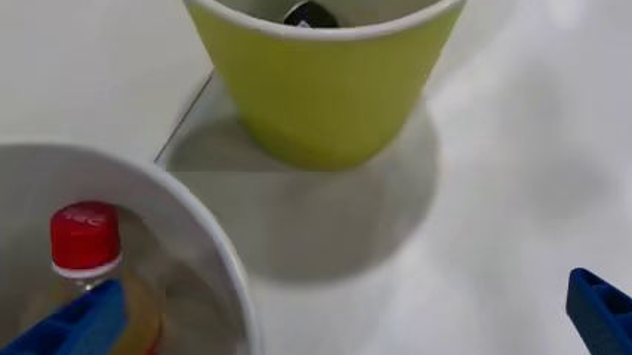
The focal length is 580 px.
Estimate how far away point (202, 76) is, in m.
0.529
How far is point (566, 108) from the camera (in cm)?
52.9
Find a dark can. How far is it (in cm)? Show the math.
Location: (308, 12)
Endpoints: (287, 11), (335, 16)
Span in the image = sqrt((335 - 287)**2 + (16 - 11)**2) = 48 px
Real span ~ 4.4 cm
Distance from the camera = focal length * real span / span in the image = 580 * 4.4 / 48 = 53.2 cm
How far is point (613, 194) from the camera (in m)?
0.493
